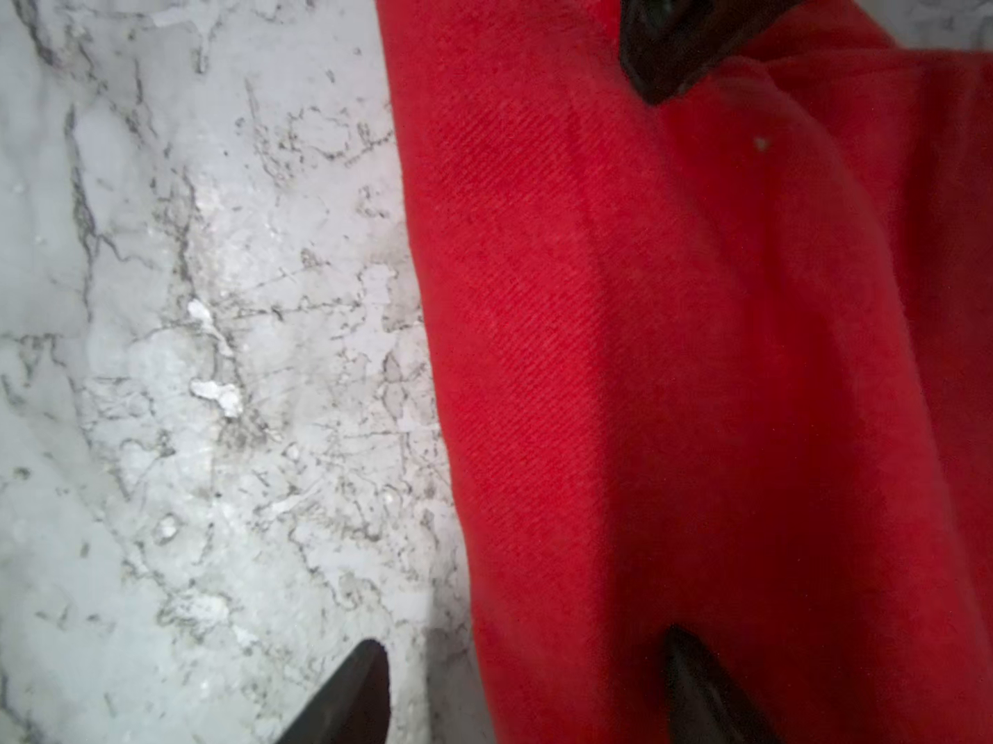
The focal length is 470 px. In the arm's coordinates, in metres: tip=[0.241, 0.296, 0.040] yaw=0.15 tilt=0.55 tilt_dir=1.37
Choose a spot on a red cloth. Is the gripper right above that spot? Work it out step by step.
Red cloth: at (817, 310)
Where the gripper would land: (524, 660)
Error right in the image ≈ 0.057 m
Error up in the image ≈ 0.069 m
Image right, in the arm's axes = (cos(yaw), sin(yaw)) = (cos(0.15), sin(0.15)) = (0.989, 0.149)
Image up, in the arm's axes = (-sin(yaw), cos(yaw)) = (-0.149, 0.989)
Move = error right × image right + error up × image up = 0.057 × (0.989, 0.149) + 0.069 × (-0.149, 0.989) = (0.046, 0.077) m
Goal = tip + move = (0.241, 0.296) + (0.046, 0.077) = (0.287, 0.373) m
Distance to move = √(0.046² + 0.077²) = 0.090 m
Lined up (within 0.02 m)? 0.090 ≥ 0.02, so no
